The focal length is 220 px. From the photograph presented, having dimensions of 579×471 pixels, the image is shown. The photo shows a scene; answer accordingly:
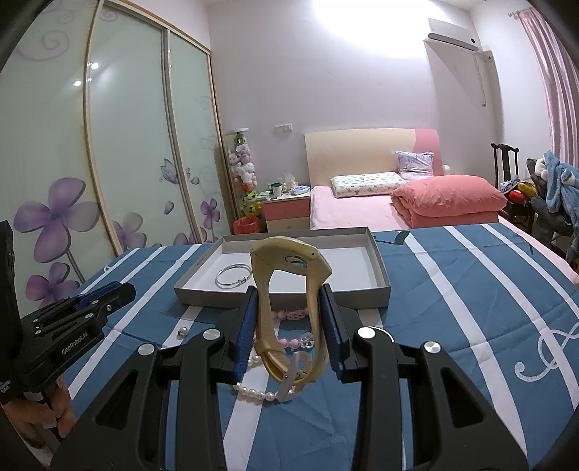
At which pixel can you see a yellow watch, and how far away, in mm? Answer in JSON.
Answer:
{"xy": [290, 308], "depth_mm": 287}

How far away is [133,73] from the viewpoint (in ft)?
2.930

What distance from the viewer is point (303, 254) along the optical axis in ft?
0.385

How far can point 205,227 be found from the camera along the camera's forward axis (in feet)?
6.084

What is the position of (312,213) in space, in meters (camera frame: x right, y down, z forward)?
(0.176, -0.160, 1.684)

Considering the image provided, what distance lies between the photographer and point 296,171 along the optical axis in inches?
90.72

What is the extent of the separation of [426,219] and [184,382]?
51.30 inches

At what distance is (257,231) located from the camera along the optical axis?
217.0 centimetres

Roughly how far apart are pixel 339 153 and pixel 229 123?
122.6cm

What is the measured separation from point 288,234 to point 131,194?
3.616 feet

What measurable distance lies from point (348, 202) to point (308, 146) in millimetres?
823

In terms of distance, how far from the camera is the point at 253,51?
1814mm

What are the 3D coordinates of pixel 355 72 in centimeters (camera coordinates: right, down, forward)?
(69.6, -169.7, 180.1)

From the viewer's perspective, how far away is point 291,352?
0.759 ft

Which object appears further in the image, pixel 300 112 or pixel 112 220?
pixel 300 112

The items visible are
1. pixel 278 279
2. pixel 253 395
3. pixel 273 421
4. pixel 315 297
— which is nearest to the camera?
pixel 315 297

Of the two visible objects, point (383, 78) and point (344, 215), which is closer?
point (344, 215)

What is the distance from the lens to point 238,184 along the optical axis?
2.242m
